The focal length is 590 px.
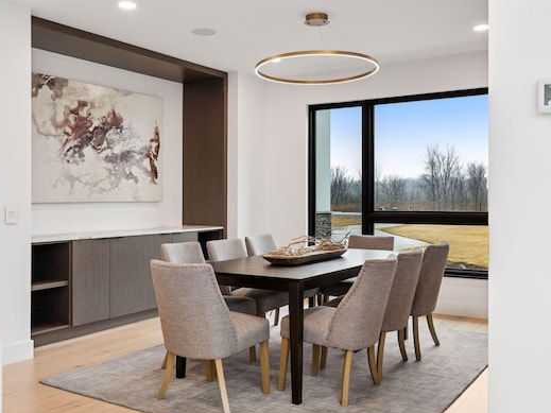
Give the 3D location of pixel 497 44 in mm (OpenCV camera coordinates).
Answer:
(711, -521, 1916)

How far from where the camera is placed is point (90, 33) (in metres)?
5.00

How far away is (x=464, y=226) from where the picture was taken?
19.8 ft

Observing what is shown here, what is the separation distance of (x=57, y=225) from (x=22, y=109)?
4.48ft

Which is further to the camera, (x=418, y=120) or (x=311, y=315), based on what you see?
(x=418, y=120)

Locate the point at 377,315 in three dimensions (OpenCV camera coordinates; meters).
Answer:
(0.58, 0.62, 3.37)

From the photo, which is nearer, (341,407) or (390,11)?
(341,407)

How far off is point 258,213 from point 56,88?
274 cm

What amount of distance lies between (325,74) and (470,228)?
93.4 inches

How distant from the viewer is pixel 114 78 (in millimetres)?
5933

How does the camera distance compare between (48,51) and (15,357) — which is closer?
(15,357)

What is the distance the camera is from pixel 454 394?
11.6 ft

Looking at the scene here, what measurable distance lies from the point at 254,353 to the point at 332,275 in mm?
934

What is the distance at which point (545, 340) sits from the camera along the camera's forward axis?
186cm

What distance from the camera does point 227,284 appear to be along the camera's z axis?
3614 mm

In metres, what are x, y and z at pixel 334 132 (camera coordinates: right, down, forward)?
(0.68, -0.86, 6.85)

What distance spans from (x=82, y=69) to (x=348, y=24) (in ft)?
8.31

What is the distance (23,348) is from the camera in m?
4.31

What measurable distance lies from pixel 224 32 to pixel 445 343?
3187 mm

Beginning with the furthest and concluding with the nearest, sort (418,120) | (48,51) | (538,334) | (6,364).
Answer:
(418,120) > (48,51) > (6,364) > (538,334)

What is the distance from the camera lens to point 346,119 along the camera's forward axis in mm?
6772

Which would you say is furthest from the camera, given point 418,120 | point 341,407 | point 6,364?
point 418,120

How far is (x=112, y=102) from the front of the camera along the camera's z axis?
19.1 feet
